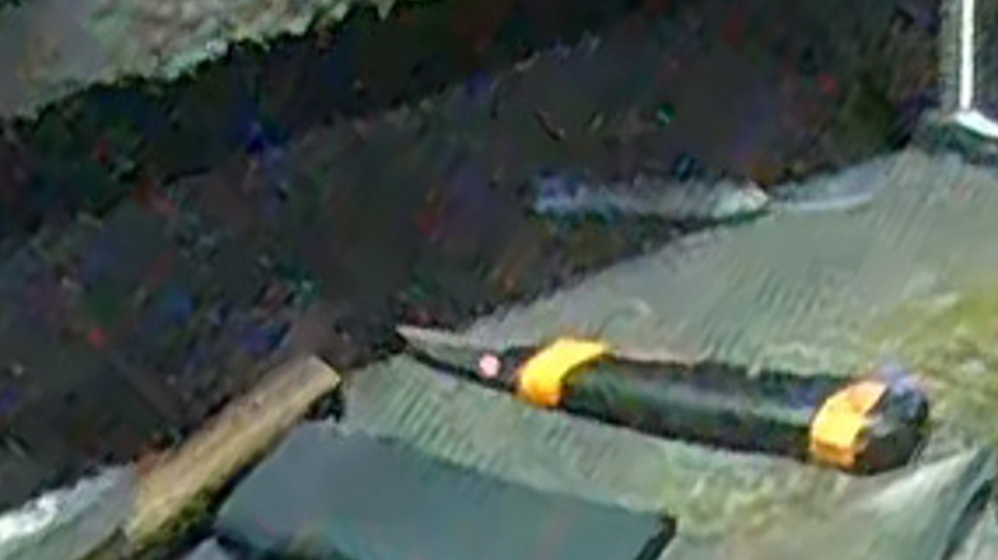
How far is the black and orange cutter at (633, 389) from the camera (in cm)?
66.1
